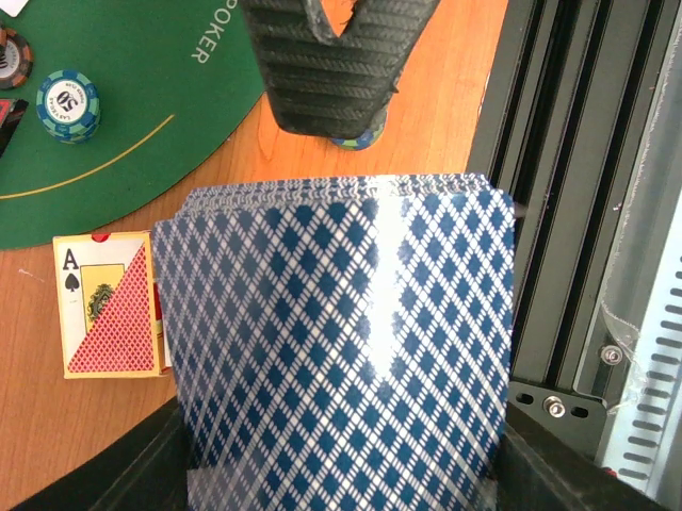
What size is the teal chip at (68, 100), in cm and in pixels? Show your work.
True size ≈ 4.5 cm
Opposite edges: (68, 70), (68, 143)
Size in pixels = 143 - 70 = 73 px
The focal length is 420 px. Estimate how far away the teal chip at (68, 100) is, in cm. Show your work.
Distance = focal length × true size / size in pixels = 420 × 4.5 / 73 = 25.9 cm
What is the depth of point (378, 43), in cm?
6.3
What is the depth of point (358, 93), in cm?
6.7
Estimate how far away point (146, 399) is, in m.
0.282
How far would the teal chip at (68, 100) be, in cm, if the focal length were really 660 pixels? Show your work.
Distance = focal length × true size / size in pixels = 660 × 4.5 / 73 = 40.7 cm
